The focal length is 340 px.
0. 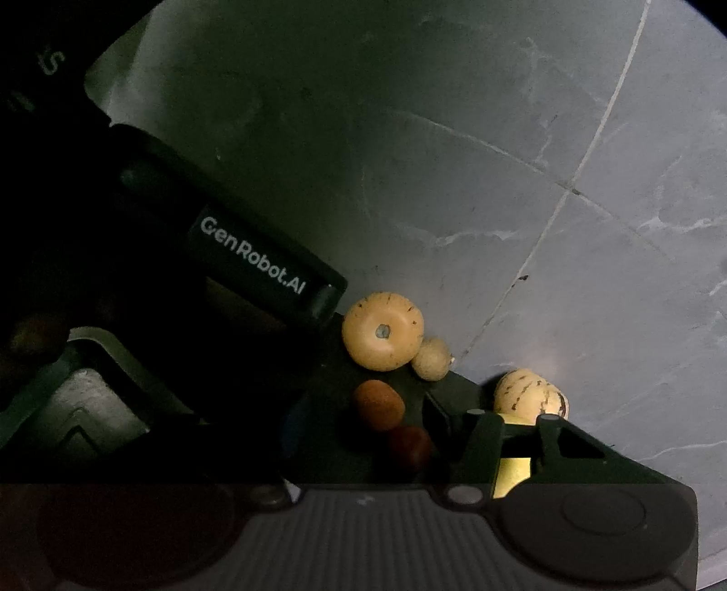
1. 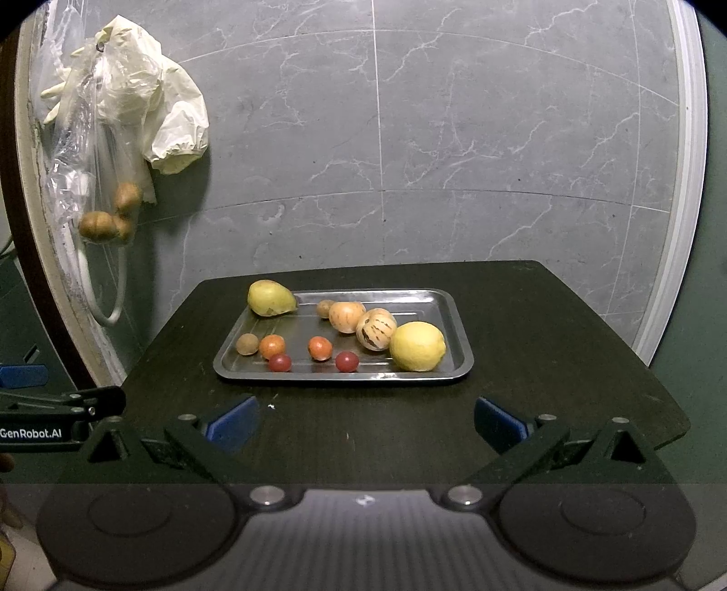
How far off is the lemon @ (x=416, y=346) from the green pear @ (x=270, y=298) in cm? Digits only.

21.5

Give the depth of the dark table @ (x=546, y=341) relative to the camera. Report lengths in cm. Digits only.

39.3

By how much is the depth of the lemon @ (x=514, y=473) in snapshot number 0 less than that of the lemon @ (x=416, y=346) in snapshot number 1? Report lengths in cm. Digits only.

20.6

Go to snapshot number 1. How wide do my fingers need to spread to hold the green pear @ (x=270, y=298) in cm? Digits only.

6.7

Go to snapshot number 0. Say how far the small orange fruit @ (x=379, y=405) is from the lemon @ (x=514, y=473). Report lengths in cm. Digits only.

7.0

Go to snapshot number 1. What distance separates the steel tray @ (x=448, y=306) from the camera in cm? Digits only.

43.3

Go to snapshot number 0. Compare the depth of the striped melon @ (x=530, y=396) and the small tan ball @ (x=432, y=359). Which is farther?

small tan ball

